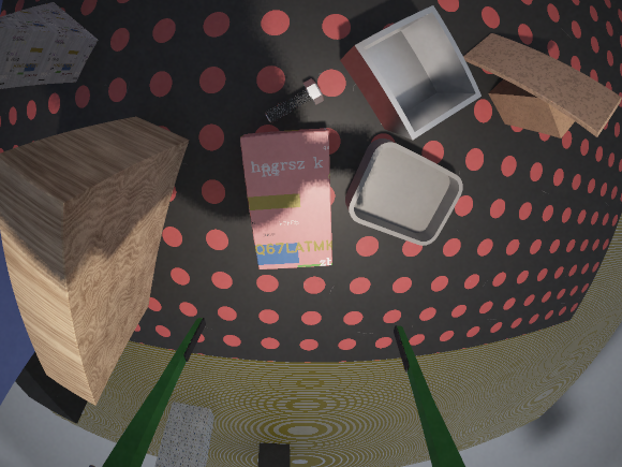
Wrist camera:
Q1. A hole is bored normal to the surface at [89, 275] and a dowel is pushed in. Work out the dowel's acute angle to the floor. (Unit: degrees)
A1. about 0°

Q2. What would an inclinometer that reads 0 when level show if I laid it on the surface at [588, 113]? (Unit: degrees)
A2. about 63°

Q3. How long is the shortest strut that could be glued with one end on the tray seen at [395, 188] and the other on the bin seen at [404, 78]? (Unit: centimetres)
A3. about 0.9 centimetres

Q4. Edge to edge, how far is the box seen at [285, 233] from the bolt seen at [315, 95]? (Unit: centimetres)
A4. about 0.8 centimetres

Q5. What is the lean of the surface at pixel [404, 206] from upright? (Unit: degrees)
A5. about 90°

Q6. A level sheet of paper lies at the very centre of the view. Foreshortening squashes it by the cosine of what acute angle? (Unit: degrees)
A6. about 27°

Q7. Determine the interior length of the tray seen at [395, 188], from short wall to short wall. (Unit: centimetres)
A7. about 9.1 centimetres

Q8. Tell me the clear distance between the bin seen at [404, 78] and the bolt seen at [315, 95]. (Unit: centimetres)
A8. about 3.0 centimetres

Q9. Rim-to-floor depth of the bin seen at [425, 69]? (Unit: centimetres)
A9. about 6.3 centimetres

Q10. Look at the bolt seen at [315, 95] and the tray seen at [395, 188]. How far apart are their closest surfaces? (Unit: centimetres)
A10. about 5.8 centimetres

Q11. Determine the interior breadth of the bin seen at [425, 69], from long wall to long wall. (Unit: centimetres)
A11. about 5.8 centimetres

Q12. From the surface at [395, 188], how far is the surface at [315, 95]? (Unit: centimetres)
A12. about 11.5 centimetres

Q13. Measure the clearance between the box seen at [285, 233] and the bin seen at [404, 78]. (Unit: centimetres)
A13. about 4.4 centimetres

